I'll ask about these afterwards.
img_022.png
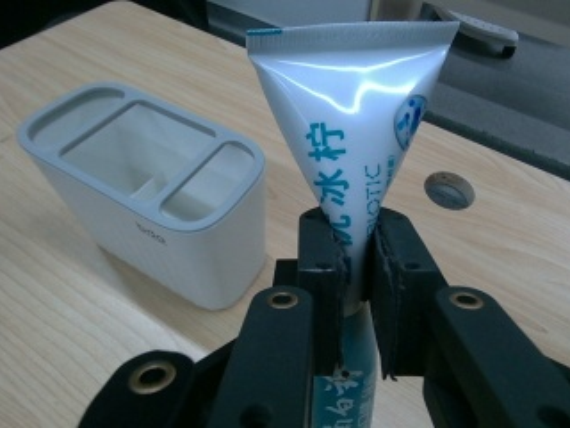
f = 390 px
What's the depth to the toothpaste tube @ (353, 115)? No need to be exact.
Around 0.08 metres.
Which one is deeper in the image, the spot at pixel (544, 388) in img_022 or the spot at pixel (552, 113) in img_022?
The spot at pixel (552, 113) in img_022.
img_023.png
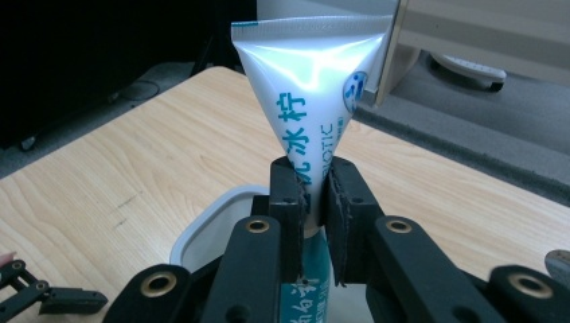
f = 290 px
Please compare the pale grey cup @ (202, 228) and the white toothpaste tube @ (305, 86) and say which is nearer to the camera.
The white toothpaste tube.
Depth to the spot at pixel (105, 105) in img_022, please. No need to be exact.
Around 0.29 metres.
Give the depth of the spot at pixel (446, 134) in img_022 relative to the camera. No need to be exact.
Around 0.42 metres.
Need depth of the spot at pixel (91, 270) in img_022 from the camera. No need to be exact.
Around 0.32 metres.
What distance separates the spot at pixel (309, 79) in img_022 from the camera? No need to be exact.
Around 0.08 metres.
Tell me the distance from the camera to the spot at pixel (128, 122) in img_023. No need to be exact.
Around 0.42 metres.
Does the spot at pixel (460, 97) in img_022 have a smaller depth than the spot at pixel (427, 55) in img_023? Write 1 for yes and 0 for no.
1
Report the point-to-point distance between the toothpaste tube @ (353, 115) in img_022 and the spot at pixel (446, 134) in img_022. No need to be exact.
Around 0.39 metres.
